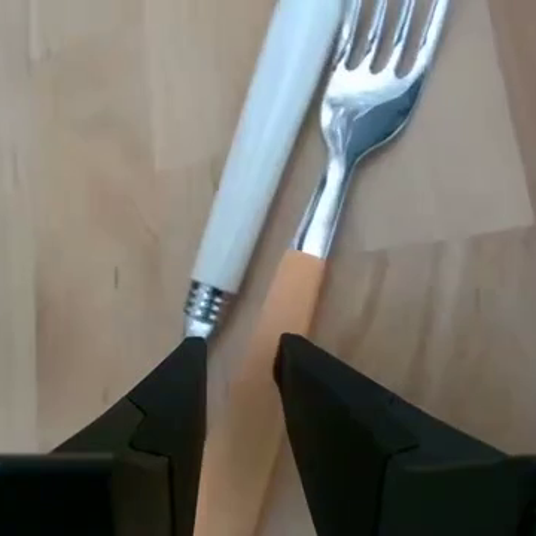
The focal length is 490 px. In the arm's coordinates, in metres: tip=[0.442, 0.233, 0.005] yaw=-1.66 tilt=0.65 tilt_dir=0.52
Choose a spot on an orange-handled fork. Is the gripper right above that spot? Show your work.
Orange-handled fork: at (304, 246)
Going straight down, the gripper lands at: (256, 351)
Error right in the picture ~ 0.012 m
Error up in the picture ~ 0.024 m
Picture right, in the arm's axes = (cos(yaw), sin(yaw)) = (cos(-1.66), sin(-1.66)) = (-0.089, -0.996)
Picture up, in the arm's axes = (-sin(yaw), cos(yaw)) = (0.996, -0.089)
Move = error right * picture right + error up * picture up = 0.012 * (-0.089, -0.996) + 0.024 * (0.996, -0.089) = (0.023, -0.014) m
New position = tip + move = (0.442, 0.233) + (0.023, -0.014) = (0.465, 0.219) m
Distance to move = sqrt(0.023**2 + (-0.014)**2) = 0.027 m
Lined up (within 0.02 m)? 0.027 >= 0.02, so no
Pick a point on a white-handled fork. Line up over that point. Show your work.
White-handled fork: at (259, 149)
Going straight down, the gripper lands at: (256, 351)
Error right in the picture ~ 0.003 m
Error up in the picture ~ 0.047 m
Picture right, in the arm's axes = (cos(yaw), sin(yaw)) = (cos(-1.66), sin(-1.66)) = (-0.089, -0.996)
Picture up, in the arm's axes = (-sin(yaw), cos(yaw)) = (0.996, -0.089)
Move = error right * picture right + error up * picture up = 0.003 * (-0.089, -0.996) + 0.047 * (0.996, -0.089) = (0.047, -0.007) m
New position = tip + move = (0.442, 0.233) + (0.047, -0.007) = (0.489, 0.226) m
Distance to move = sqrt(0.047**2 + (-0.007)**2) = 0.048 m
Lined up to begin with (within 0.02 m)? 0.048 >= 0.02, so no
